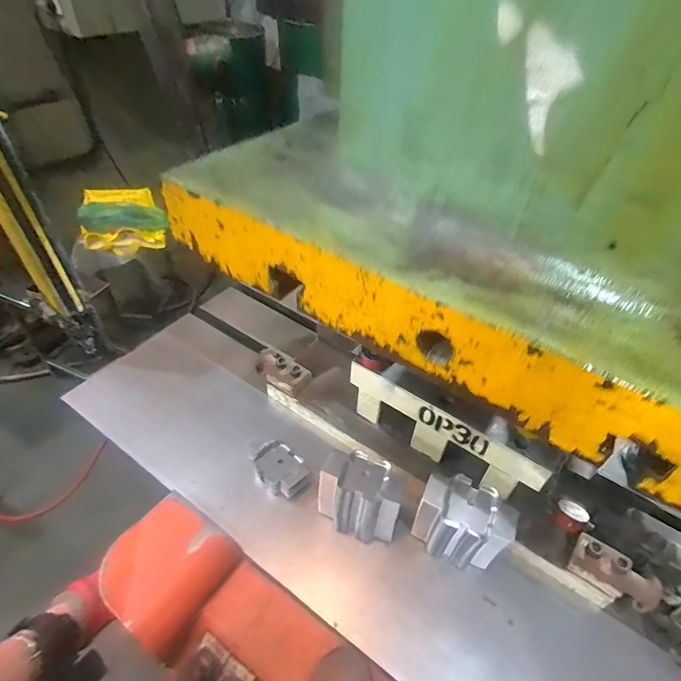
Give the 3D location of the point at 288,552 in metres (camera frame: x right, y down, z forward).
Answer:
(-0.065, 0.273, 0.557)

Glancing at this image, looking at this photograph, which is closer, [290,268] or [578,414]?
[578,414]

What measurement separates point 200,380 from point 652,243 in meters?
0.642

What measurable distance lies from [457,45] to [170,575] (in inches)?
22.95

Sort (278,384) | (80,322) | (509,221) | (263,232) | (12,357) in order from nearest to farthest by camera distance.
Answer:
(509,221) < (263,232) < (278,384) < (80,322) < (12,357)

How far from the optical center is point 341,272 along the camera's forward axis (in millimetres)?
332

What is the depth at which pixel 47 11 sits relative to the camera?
138.5 cm

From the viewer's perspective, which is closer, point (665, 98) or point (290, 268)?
point (665, 98)

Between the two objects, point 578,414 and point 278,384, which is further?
point 278,384

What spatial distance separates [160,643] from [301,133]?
1.960 ft

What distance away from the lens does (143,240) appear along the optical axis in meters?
1.676

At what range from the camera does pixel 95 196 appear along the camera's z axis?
1661 millimetres

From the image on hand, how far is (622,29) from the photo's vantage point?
0.214m

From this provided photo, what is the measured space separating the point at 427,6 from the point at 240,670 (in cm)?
64.0

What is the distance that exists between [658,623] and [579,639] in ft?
0.308

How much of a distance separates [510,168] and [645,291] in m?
0.125

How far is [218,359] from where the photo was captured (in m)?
0.736

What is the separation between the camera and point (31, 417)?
1.689 meters

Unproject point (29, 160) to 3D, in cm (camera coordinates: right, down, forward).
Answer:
(-113.8, -66.5, 161.9)

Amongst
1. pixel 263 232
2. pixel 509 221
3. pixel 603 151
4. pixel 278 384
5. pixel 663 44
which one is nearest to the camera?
pixel 663 44

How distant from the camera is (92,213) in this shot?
1.629 meters

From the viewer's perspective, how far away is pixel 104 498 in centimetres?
153.3

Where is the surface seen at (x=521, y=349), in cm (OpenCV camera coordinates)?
(12.1, 0.6, 27.6)
